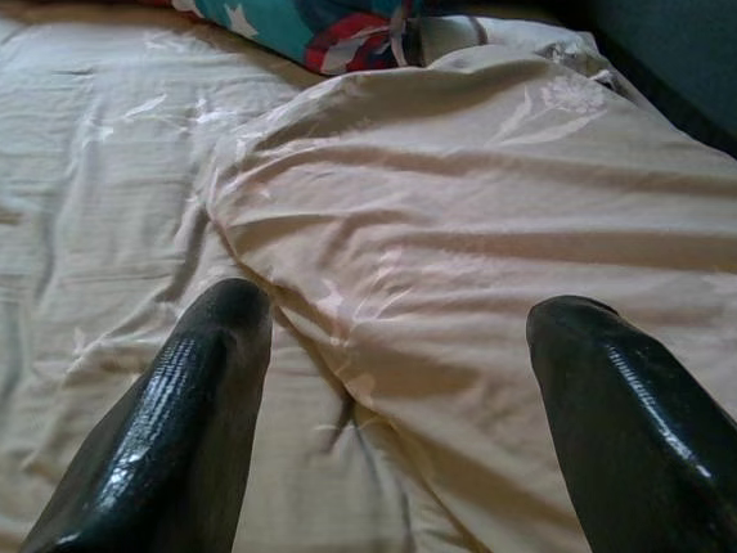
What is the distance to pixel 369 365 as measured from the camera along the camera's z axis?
356 millimetres

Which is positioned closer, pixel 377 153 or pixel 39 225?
pixel 377 153

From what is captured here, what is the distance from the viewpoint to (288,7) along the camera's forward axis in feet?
2.224

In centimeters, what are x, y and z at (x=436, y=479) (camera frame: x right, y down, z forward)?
(4.3, 13.0, 33.1)

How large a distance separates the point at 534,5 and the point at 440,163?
0.643 meters

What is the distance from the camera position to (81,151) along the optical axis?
63.2 cm

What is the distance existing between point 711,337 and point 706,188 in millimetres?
142

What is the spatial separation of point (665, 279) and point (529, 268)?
0.087 metres

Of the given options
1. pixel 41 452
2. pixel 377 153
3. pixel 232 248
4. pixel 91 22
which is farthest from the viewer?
pixel 91 22

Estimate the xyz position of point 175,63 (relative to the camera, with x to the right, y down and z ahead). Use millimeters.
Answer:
(-288, -318, 773)

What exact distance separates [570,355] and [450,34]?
0.779m

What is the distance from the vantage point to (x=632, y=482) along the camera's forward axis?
0.220ft

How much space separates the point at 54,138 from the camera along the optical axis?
646mm

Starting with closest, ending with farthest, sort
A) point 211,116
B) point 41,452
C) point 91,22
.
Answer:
point 41,452, point 211,116, point 91,22

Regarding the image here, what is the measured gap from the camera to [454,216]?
1.318ft

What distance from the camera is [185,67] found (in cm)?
76.6

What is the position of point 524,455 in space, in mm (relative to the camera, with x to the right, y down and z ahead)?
(85, 99, 284)

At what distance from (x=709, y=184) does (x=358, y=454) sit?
0.333 meters

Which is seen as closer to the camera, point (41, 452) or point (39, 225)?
point (41, 452)

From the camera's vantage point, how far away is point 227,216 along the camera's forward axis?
1.555 ft

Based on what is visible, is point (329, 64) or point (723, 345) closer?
point (723, 345)

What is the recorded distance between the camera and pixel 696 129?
67.9 cm

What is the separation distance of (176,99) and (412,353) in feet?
1.849
